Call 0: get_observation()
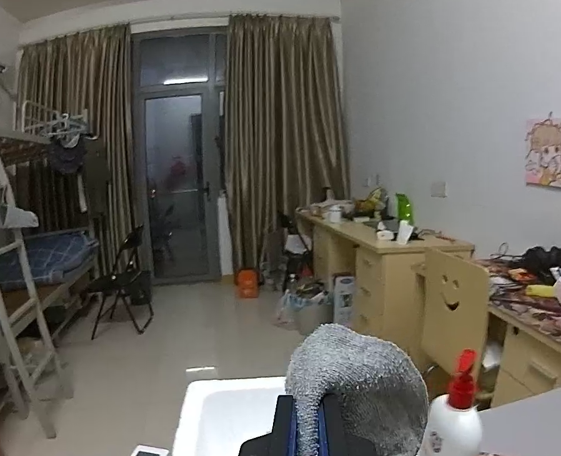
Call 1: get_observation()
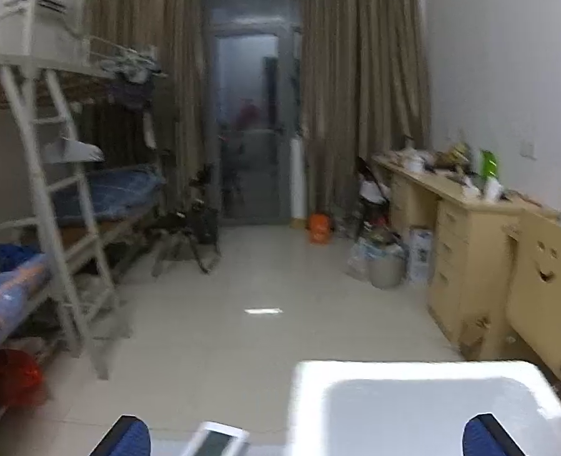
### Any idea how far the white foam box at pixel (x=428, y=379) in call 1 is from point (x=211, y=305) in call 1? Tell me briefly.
Roughly 2.13 m.

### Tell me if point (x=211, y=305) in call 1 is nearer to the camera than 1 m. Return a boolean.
False

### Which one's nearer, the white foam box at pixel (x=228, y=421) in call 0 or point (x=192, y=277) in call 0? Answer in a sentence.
The white foam box at pixel (x=228, y=421) in call 0 is closer to the camera.

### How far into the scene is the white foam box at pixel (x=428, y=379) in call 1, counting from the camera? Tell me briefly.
0.22 m.

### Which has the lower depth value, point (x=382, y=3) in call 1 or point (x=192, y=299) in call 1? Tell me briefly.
Looks like point (x=192, y=299) in call 1.

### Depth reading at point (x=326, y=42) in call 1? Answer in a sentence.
The camera is 3.28 m from point (x=326, y=42) in call 1.

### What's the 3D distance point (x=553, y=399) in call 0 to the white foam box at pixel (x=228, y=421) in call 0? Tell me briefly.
Close to 0.55 m.

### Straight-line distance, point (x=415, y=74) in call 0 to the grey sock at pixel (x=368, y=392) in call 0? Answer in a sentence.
I get 2.71 m.

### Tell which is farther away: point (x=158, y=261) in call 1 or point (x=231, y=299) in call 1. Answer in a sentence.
Point (x=158, y=261) in call 1 is deeper.

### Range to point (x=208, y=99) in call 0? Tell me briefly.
Depth: 3.73 m.

